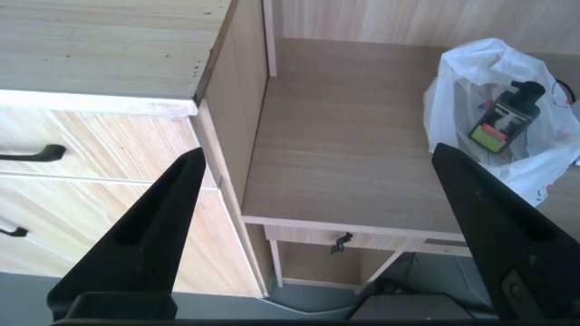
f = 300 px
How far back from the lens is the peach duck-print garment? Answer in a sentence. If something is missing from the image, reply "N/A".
N/A
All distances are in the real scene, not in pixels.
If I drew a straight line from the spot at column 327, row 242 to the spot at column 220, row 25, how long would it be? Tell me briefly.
Around 15.4 in, point to point.
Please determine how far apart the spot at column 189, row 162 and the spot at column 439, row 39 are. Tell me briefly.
Estimated: 28.7 in.
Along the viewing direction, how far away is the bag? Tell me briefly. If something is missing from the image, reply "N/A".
18.1 in from the camera.
